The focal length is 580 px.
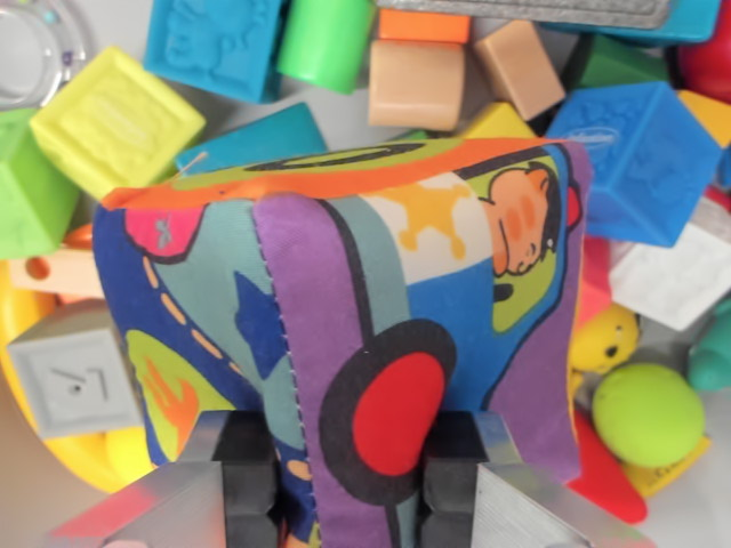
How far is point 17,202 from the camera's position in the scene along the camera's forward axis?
279mm

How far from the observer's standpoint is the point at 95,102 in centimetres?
26.9

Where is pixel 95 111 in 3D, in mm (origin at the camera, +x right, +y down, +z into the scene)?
(-129, -76, 269)

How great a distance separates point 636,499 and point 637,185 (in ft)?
0.625

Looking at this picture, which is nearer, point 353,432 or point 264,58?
point 353,432

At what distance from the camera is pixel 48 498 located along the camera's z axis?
1.125ft

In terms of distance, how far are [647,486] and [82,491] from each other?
1.124ft

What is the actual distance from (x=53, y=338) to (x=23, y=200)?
68 mm

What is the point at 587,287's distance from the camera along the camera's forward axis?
0.287 m

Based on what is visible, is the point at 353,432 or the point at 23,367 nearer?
the point at 353,432

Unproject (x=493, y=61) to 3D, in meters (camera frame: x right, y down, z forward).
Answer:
(0.058, -0.104, 0.280)

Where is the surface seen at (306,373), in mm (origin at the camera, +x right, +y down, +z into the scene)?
(-10, 14, 82)

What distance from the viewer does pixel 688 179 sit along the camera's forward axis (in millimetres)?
264

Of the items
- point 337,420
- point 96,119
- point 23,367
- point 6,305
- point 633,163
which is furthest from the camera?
point 6,305

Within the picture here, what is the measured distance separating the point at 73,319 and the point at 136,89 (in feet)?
0.404

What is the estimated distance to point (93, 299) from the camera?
1.086 feet

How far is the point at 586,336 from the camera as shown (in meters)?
0.327

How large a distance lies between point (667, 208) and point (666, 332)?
13.3 cm

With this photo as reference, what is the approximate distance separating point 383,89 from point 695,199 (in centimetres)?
15.5

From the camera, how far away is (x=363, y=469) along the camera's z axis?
91 millimetres

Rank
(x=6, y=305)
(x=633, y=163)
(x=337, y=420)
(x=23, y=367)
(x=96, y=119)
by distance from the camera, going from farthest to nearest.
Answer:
(x=6, y=305) > (x=23, y=367) > (x=96, y=119) > (x=633, y=163) > (x=337, y=420)

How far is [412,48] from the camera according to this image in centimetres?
28.5

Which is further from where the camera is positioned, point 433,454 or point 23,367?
point 23,367
